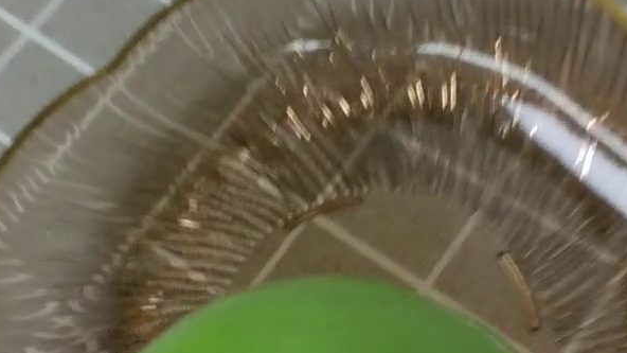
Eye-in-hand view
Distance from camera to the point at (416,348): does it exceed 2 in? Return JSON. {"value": true}
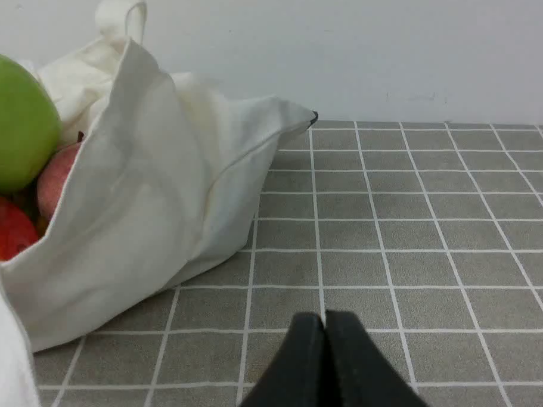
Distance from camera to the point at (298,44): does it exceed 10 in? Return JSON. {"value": true}
